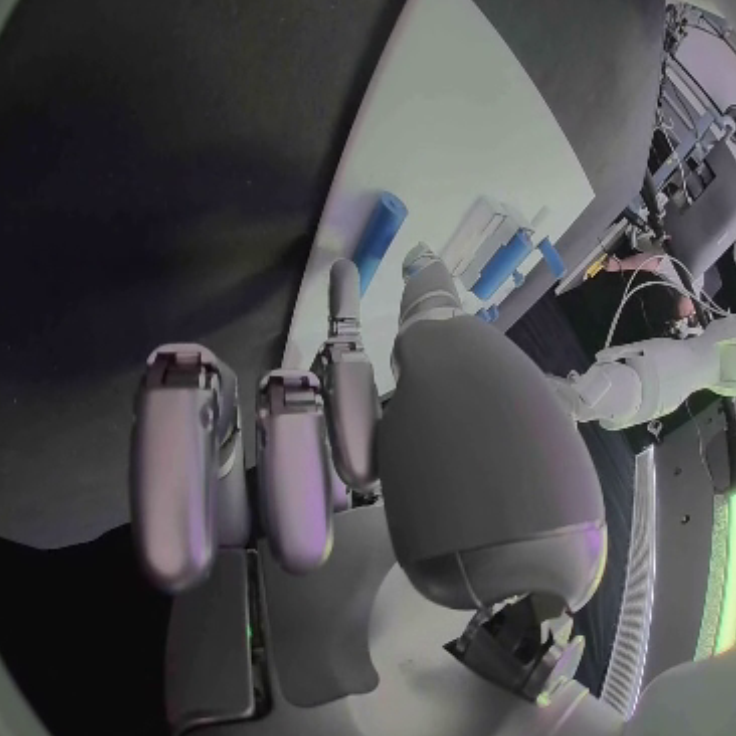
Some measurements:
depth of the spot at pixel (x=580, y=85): 0.100 m
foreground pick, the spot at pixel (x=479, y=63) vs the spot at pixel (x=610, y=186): The spot at pixel (x=479, y=63)
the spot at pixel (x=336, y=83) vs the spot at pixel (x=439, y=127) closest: The spot at pixel (x=336, y=83)
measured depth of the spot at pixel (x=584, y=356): 2.105 m
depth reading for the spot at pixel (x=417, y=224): 0.147 m
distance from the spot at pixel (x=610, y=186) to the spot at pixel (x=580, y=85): 0.306 m
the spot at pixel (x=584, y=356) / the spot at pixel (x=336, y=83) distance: 2.929 m
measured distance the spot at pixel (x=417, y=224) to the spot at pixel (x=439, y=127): 0.053 m
